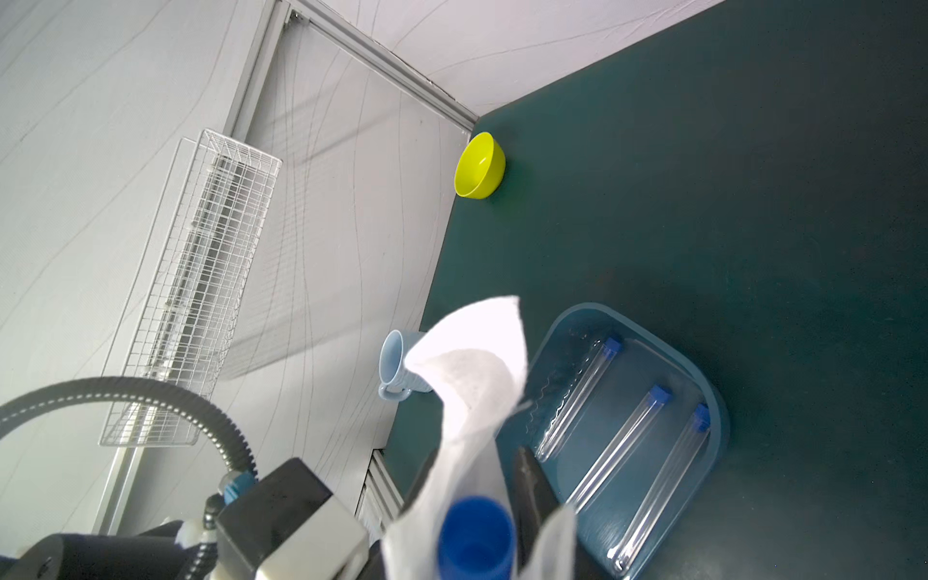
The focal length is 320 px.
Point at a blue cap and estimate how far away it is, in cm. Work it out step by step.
Location: (471, 542)
Edge pixels: (439, 537), (515, 537)
Apparent size = 515 − 439 = 76 px
True size ≈ 1.5 cm
Depth = focal length × true size / apparent size = 320 × 1.5 / 76 = 6.3 cm
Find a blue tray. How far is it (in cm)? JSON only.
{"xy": [649, 363], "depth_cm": 31.3}
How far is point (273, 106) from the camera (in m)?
0.543
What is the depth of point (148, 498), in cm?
50.6
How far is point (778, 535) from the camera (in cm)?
22.2
